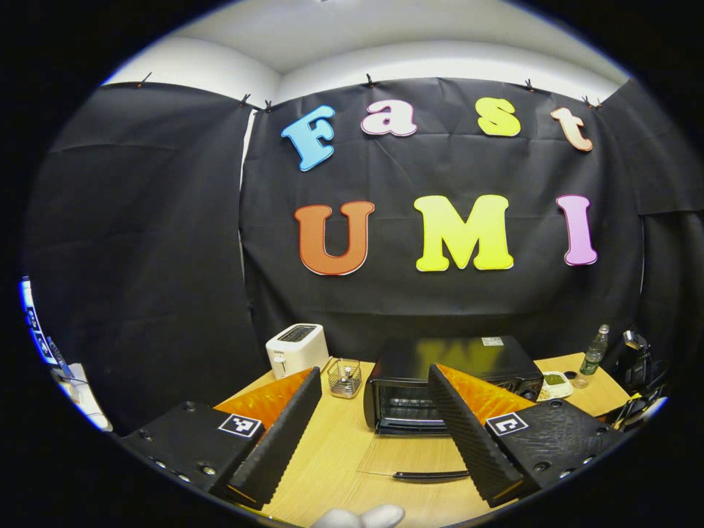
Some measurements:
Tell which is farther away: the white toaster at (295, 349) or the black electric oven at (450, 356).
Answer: The white toaster
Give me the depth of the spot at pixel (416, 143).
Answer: 747 mm
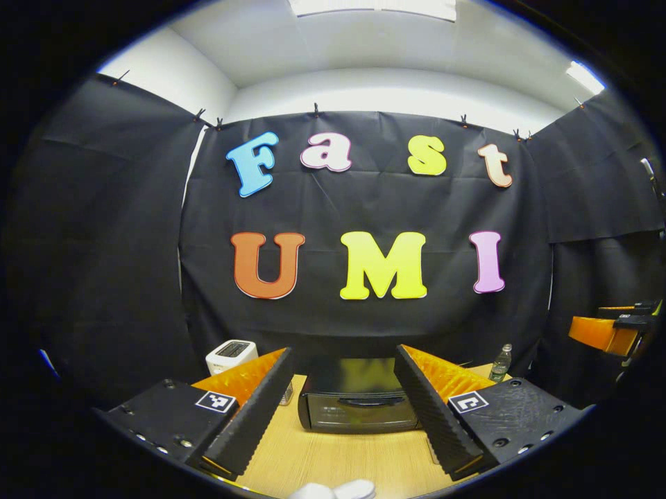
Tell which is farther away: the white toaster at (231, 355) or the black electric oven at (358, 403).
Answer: The white toaster
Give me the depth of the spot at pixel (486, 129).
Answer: 848 mm
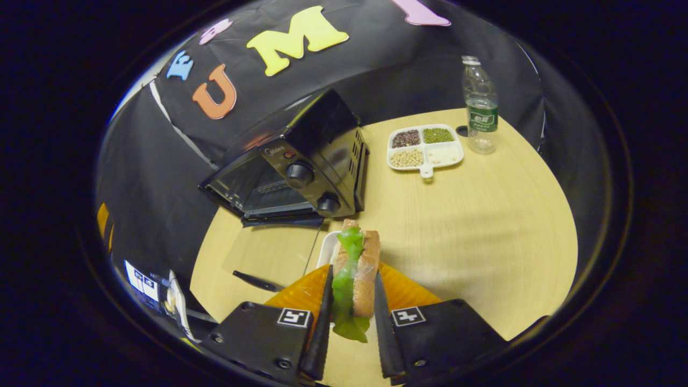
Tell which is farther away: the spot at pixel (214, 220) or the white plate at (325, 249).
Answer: The spot at pixel (214, 220)
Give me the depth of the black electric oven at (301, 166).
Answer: 207 mm
